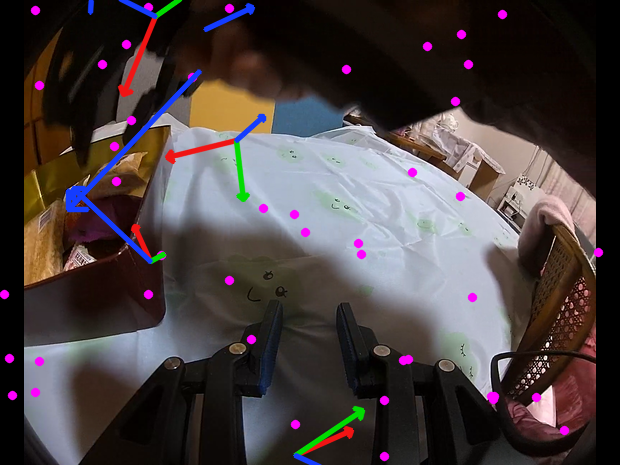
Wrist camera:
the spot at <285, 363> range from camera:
9.9 cm.
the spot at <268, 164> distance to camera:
28.7 cm.
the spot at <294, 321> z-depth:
11.9 cm.
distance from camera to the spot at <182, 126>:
63.3 cm.
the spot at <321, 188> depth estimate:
26.5 cm.
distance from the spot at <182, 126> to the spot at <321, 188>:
72.6 cm.
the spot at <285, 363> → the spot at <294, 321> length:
2.6 cm.
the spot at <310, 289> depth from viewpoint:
13.9 cm.
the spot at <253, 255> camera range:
15.1 cm.
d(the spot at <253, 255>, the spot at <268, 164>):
18.4 cm.
